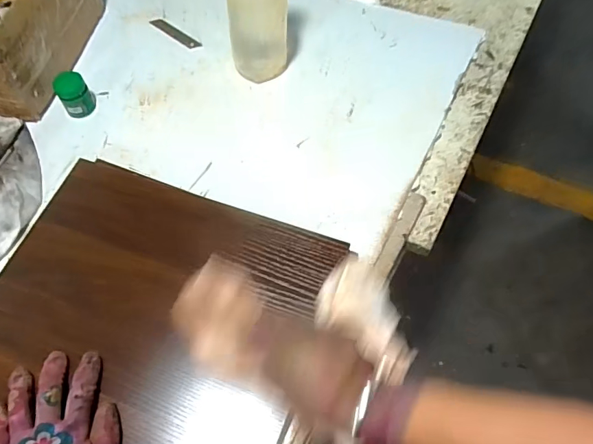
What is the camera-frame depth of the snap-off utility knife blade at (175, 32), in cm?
65.3
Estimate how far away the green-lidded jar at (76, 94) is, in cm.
57.6
